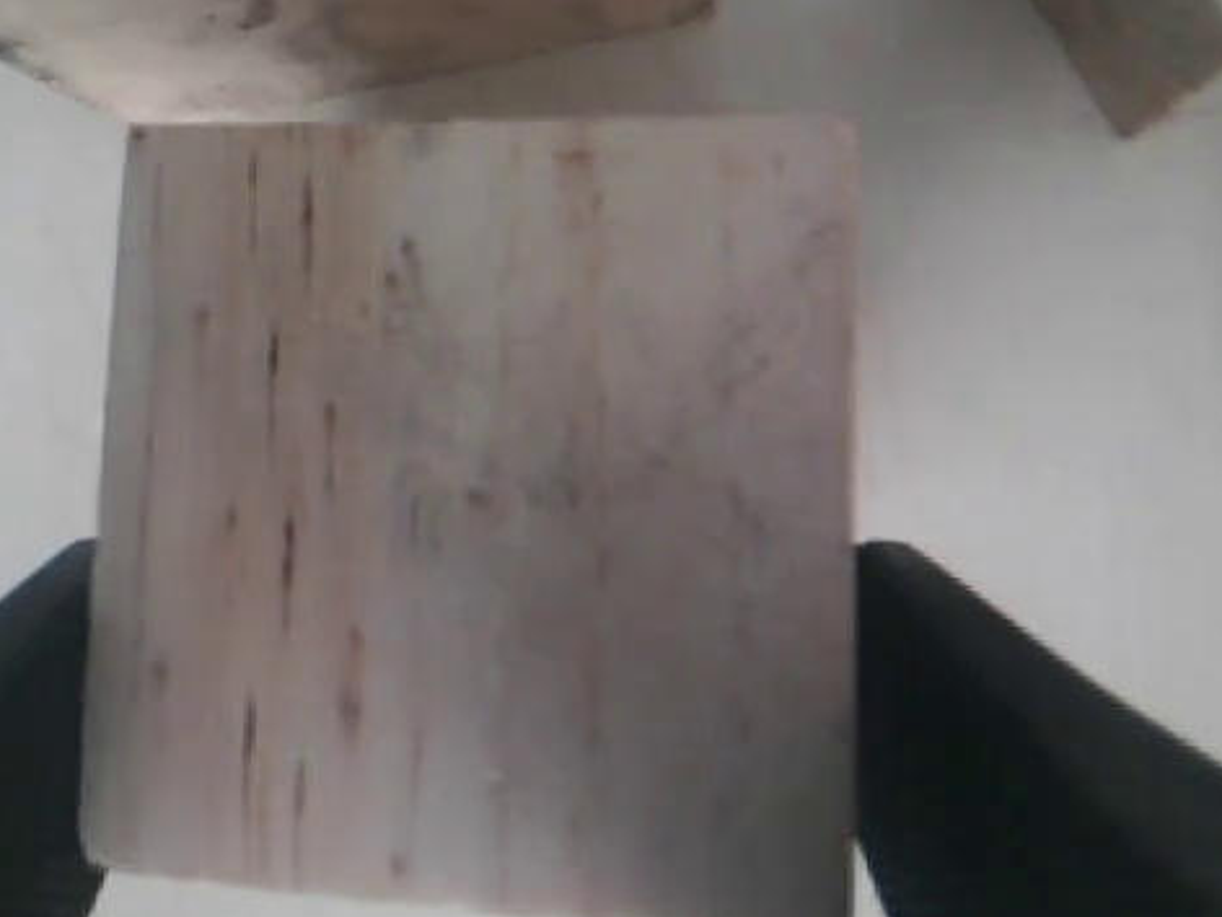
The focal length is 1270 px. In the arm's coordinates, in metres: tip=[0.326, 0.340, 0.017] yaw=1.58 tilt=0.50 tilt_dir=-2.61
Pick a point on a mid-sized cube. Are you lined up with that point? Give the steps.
Mid-sized cube: pixel (477, 511)
Going straight down, the gripper lands at: (502, 634)
Offset right in the picture ≈ 0.004 m
Offset up in the picture ≈ 0.015 m
Picture right, in the arm's axes = (cos(yaw), sin(yaw)) = (cos(1.58), sin(1.58)) = (-0.009, 1.000)
Picture up, in the arm's axes = (-sin(yaw), cos(yaw)) = (-1.000, -0.009)
Move = offset right × picture right + offset up × picture up = 0.004 × (-0.009, 1.000) + 0.015 × (-1.000, -0.009) = (-0.015, 0.004) m
Goal = tip + move = (0.326, 0.340) + (-0.015, 0.004) = (0.311, 0.344) m
Length of the move = √((-0.015)² + 0.004²) = 0.016 m
Lined up (within 0.02 m)? 0.016 < 0.02, so yes
